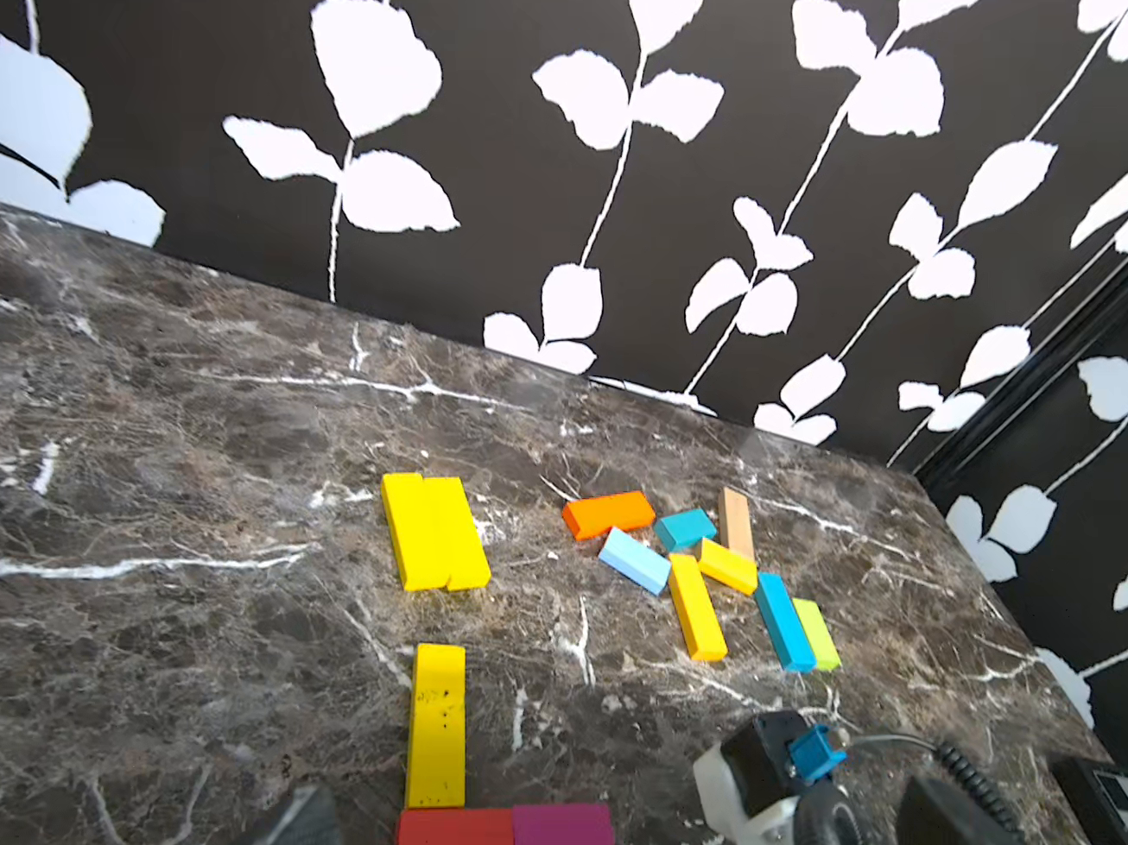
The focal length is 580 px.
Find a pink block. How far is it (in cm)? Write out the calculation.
Pixel: (563, 835)
Opposite edges: (514, 841), (613, 836)
Apparent size = sqrt((613 - 514)**2 + (841 - 836)**2) = 99 px
Actual size ~ 5.7 cm
Distance from the camera = focal length * actual size / apparent size = 580 * 5.7 / 99 = 33.4 cm
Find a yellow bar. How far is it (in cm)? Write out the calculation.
Pixel: (706, 646)
Opposite edges: (676, 554), (711, 660)
Apparent size = sqrt((711 - 676)**2 + (660 - 554)**2) = 112 px
Actual size ~ 9.3 cm
Distance from the camera = focal length * actual size / apparent size = 580 * 9.3 / 112 = 48.2 cm
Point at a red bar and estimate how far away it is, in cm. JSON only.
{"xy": [453, 843], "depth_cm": 29.9}
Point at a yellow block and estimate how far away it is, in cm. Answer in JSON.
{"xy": [436, 775], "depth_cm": 31.8}
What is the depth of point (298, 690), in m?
0.329
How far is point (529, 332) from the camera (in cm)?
67.6
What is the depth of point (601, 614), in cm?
46.1
